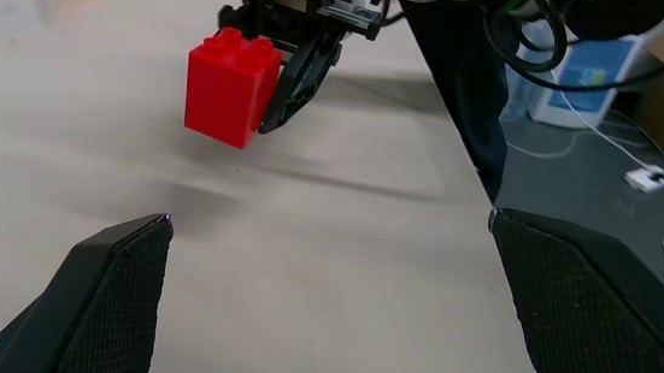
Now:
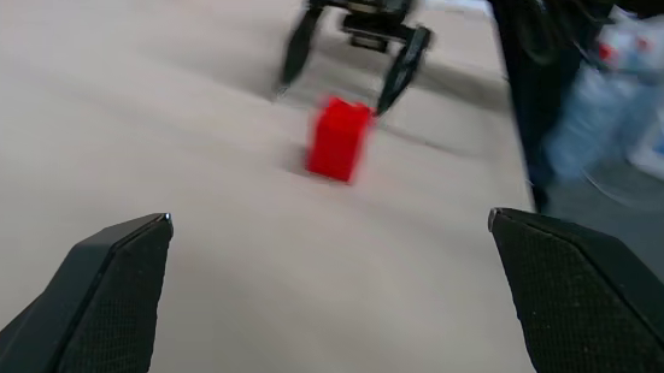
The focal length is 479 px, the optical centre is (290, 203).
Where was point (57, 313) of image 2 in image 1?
on the gripper
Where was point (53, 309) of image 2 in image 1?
on the gripper
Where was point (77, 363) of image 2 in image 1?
on the gripper
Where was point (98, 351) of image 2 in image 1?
on the gripper
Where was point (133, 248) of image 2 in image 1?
on the gripper
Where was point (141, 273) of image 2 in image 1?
on the gripper
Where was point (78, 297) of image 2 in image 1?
on the gripper
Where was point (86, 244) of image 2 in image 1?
on the gripper
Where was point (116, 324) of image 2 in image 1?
on the gripper
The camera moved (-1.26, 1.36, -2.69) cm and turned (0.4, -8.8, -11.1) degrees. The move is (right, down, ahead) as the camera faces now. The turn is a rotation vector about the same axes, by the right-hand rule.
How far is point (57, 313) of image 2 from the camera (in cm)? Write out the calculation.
Match in image 1: it moves with the camera, so can't triangulate
Depth ≈ 6.3 cm
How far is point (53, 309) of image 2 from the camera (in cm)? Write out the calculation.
Match in image 1: it moves with the camera, so can't triangulate
Depth ≈ 6.4 cm
